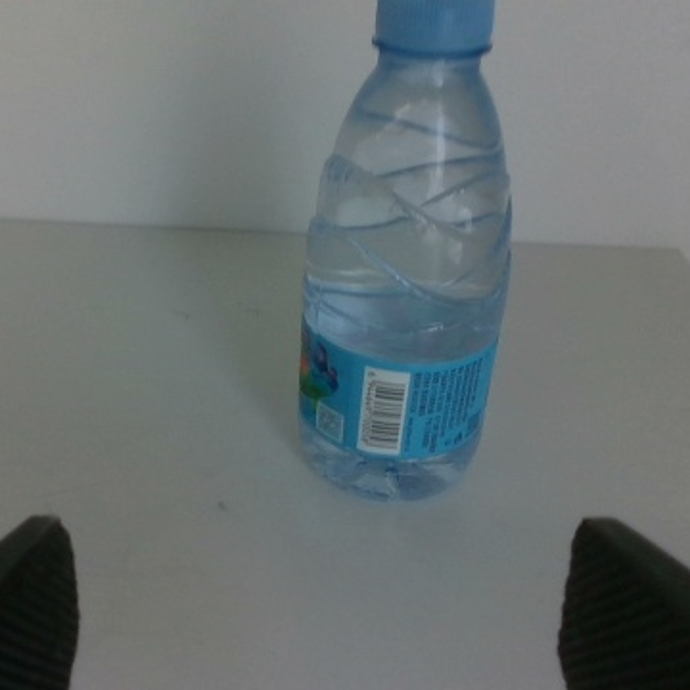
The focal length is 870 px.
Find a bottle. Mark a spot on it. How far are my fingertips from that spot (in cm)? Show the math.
Where the fingertips would meet: at (325, 574), depth ≈ 11.9 cm
Bottle: at (413, 223), depth ≈ 24.6 cm
Ahead = object depth - fingertip depth = 24.6 - 11.9 = 12.7 cm
Right of the fingertips ≈ 3.2 cm
Down from the fingertips ≈ -6.6 cm
Total distance = √(ahead² + right² + down²) = √(12.7² + 3.2² + (-6.6)²) = 14.7 cm
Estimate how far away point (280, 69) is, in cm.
43.9
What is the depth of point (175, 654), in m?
0.244
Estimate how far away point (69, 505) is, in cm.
29.3
